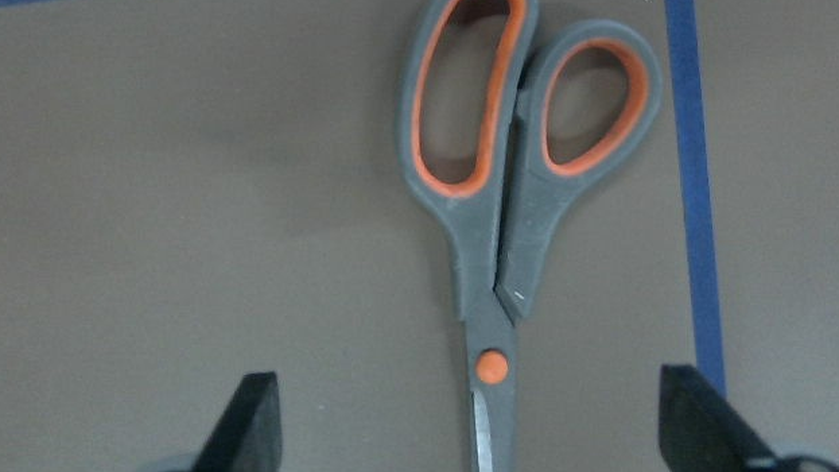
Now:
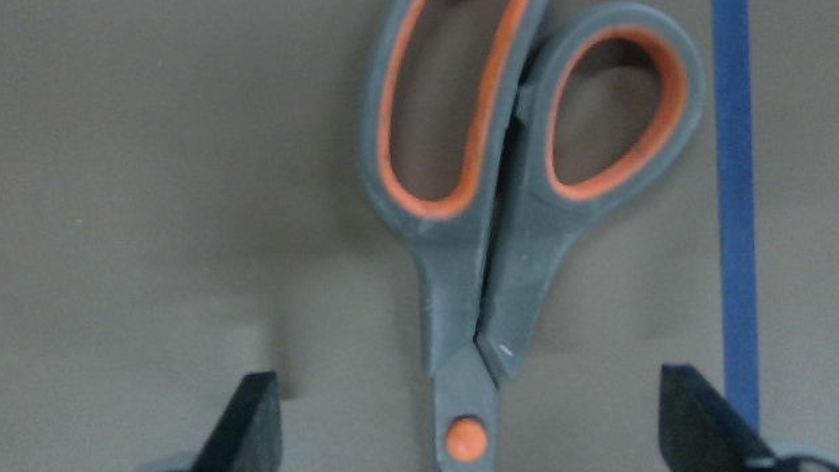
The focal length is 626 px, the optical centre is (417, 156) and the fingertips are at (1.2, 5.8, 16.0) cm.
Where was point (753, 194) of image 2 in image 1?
[707, 162]
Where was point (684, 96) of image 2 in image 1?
[647, 89]
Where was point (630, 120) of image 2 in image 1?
[606, 110]
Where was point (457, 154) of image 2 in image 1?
[472, 146]
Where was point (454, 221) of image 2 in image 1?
[473, 199]
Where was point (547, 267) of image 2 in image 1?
[547, 229]
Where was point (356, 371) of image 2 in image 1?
[401, 319]
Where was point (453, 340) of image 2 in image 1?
[477, 291]
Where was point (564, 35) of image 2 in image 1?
[551, 49]
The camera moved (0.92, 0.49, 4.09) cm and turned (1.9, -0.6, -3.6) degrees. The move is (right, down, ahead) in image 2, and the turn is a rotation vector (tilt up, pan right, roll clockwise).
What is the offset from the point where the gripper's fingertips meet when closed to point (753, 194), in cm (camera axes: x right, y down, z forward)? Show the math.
In image 1: (707, 162)
Lens distortion: small
With the camera's turn undone = (707, 162) rotated by (-1.9, 0.6, 3.6) degrees = (714, 201)
Disparity in x = 714 - 753 = -39 px
Pixels from centre = 714 - 417 = 297 px
Depth = (focal length · move right - pixels from centre · move ahead) / disparity = (626 · 0.92 - 297 · 4.09) / (-39) = (575.92 - 1214.73) / (-39) = -638.81 / (-39) = 16.4 cm
Right of the camera = (x - centre x) · depth / focal length = (753 - 417) · 16.4 / 626 = 8.8 cm
Down from the camera = (y - centre y) · depth / focal length = (194 - 156) · 16.4 / 626 = 1.0 cm
From the fingertips = (right, down, depth) - fingertips = (8.8, 1.0, 16.4) - (1.2, 5.8, 16.0) = (7.6, -4.8, 0.4) cm
If I closed now, would that point be between the fingertips? no
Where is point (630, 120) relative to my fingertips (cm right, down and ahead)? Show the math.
In image 1: (606, 110)
Lens distortion: small
With the camera's turn undone = (606, 110) rotated by (-1.9, 0.6, 3.6) degrees = (615, 143)
Disparity in y = 143 - 120 = 23 px
Pixels from centre = 143 - 156 = -13 px
Depth = (focal length · move down - pixels from centre · move ahead) / disparity = (626 · 0.49 - (-13) · 4.09) / 23 = (306.74 - (-53.17)) / 23 = 359.91 / 23 = 15.6 cm
Right of the camera = (x - centre x) · depth / focal length = (630 - 417) · 15.6 / 626 = 5.3 cm
Down from the camera = (y - centre y) · depth / focal length = (120 - 156) · 15.6 / 626 = -0.9 cm
From the fingertips = (right, down, depth) - fingertips = (5.3, -0.9, 15.6) - (1.2, 5.8, 16.0) = (4.1, -6.7, -0.4) cm
If I closed now, would that point be between the fingertips? no
